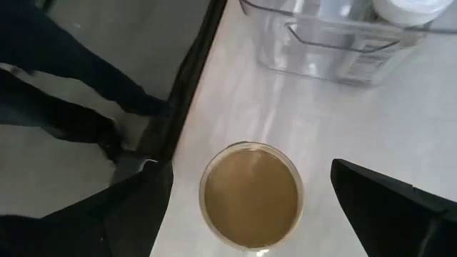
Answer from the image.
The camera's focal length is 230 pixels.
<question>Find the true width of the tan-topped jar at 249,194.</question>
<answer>About 5.7 cm.</answer>
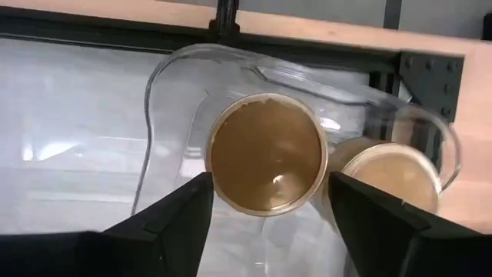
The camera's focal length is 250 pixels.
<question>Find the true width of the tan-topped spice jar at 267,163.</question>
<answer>About 5.6 cm.</answer>
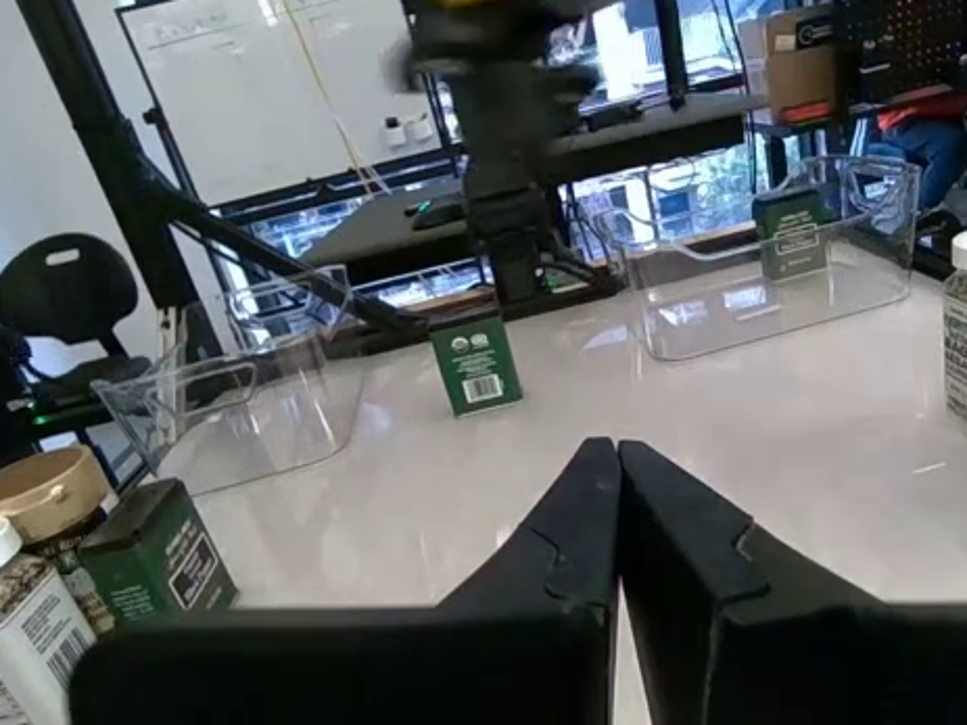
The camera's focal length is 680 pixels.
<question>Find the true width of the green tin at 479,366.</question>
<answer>About 5.7 cm.</answer>
